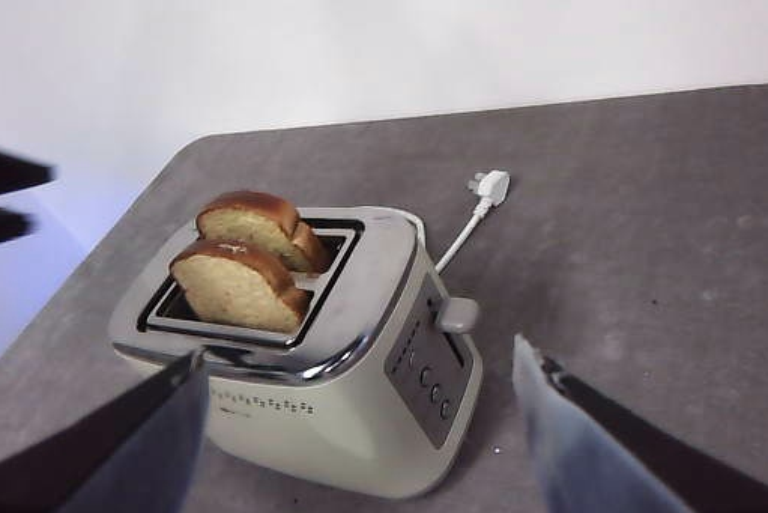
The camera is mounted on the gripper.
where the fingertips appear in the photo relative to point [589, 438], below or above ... above
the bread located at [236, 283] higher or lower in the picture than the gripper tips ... higher
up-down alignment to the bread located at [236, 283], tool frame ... down 5.0 inches
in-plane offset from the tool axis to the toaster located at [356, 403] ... left 0.2 inches; down 7.2 inches
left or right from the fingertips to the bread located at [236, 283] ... left
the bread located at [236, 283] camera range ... 18.4 inches
